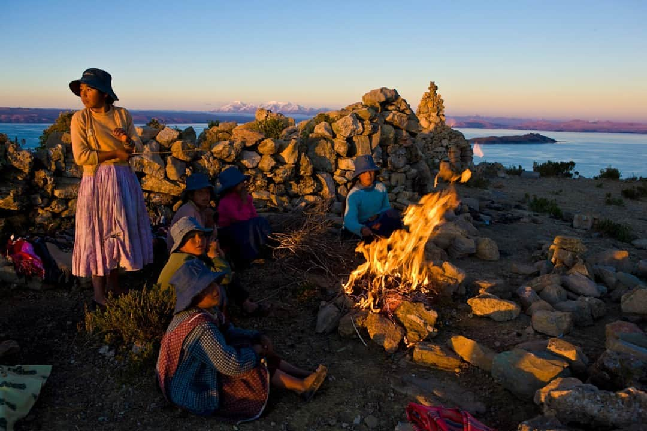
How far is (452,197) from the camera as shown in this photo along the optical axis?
33.9 feet

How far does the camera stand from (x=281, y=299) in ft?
17.9

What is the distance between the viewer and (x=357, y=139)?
8789 millimetres

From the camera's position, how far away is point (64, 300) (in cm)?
532

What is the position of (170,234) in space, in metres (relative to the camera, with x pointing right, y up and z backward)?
(-1.58, -0.20, -4.84)

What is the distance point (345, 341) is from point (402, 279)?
105 centimetres

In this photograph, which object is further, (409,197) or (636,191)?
(636,191)

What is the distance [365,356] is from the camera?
442 cm

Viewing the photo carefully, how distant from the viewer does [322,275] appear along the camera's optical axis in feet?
19.1

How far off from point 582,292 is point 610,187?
12557 mm

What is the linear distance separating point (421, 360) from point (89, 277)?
12.9 feet

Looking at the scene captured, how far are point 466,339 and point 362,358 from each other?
97 cm

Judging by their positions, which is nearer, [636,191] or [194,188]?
[194,188]

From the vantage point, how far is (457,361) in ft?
13.6

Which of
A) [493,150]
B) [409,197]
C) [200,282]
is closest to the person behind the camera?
[200,282]

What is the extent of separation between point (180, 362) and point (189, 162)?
15.1 feet

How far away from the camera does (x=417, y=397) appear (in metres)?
3.71

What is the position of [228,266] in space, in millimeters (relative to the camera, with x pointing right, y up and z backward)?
(-997, -531, -4910)

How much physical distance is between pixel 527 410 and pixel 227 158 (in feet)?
18.4

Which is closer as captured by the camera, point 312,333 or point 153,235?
point 312,333

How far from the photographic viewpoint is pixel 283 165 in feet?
26.4

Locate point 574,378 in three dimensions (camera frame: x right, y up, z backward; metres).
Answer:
(1.85, -1.20, -3.44)

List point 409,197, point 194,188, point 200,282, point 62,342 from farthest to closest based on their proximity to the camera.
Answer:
point 409,197 > point 194,188 > point 62,342 > point 200,282
